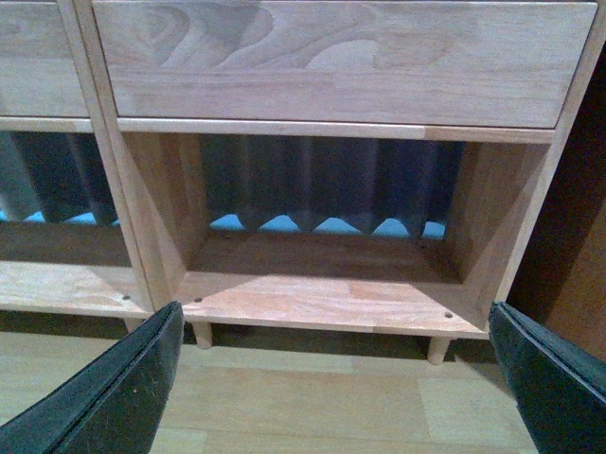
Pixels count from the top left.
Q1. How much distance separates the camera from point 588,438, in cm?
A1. approx. 7.1 centimeters

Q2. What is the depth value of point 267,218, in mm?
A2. approx. 904 millimeters

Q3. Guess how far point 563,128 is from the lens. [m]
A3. approx. 0.442 meters

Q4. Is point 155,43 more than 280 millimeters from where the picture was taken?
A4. yes

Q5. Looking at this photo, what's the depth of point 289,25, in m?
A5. approx. 0.408 meters

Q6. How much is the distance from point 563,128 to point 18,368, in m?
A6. approx. 1.061 meters

